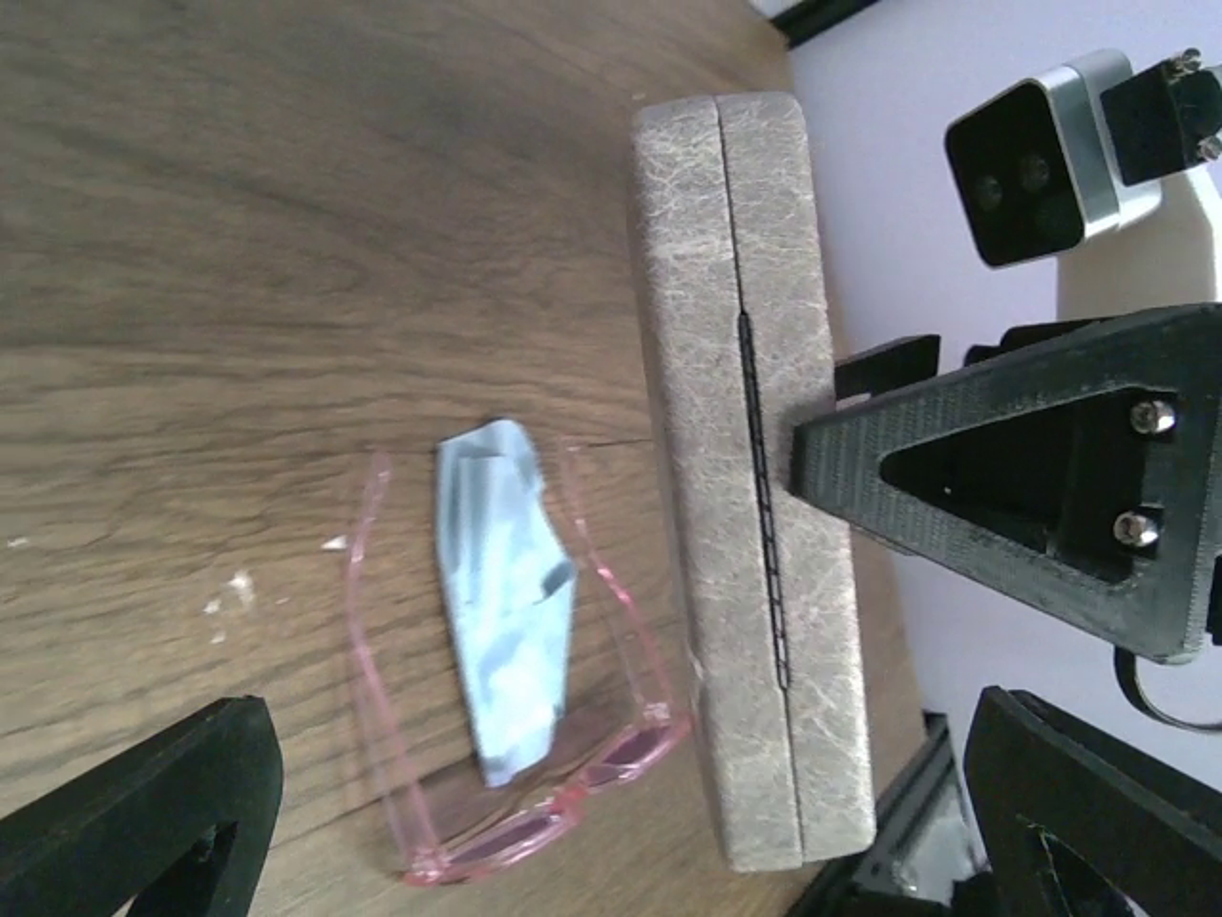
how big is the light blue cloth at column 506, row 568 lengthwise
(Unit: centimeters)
14.7 cm end to end.
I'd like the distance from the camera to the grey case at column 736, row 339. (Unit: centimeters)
About 14.3 cm.
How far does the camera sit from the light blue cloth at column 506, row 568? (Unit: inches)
Looks like 12.8 in.
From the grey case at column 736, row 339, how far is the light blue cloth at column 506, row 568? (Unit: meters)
They're about 0.207 m apart.
